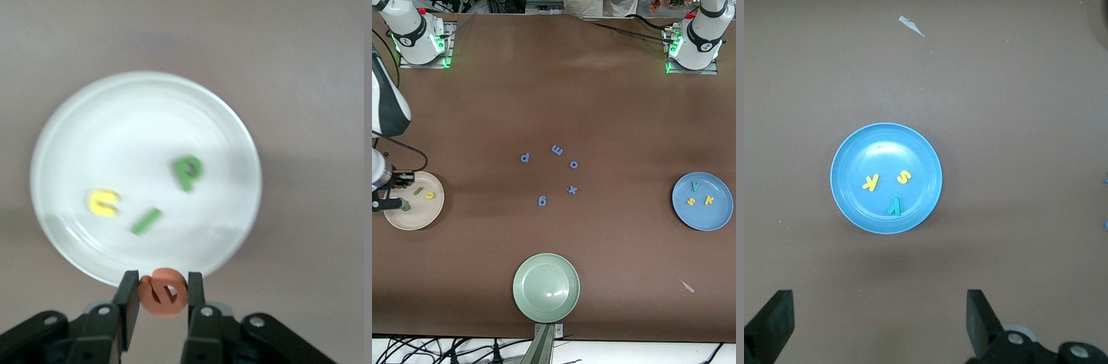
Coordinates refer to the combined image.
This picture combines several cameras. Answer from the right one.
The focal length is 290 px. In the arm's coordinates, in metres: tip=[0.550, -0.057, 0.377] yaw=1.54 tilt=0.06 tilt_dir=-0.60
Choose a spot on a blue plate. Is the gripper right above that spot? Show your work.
Blue plate: at (881, 148)
Spot straight below the gripper: (900, 191)
Gap right in the picture: about -0.032 m
Gap up in the picture: about 0.079 m
Picture right, in the arm's axes = (cos(yaw), sin(yaw)) = (cos(1.54), sin(1.54)) = (0.031, 1.000)
Picture up, in the arm's axes = (-sin(yaw), cos(yaw)) = (-1.000, 0.031)
Move = gap right * picture right + gap up * picture up = -0.032 * (0.031, 1.000) + 0.079 * (-1.000, 0.031) = (-0.080, -0.030) m
Target = tip + move = (0.550, -0.057) + (-0.080, -0.030) = (0.470, -0.087) m
Distance to move = sqrt((-0.080)^2 + (-0.030)^2) = 0.085 m
Lined up (within 0.02 m)? 0.085 >= 0.02, so no
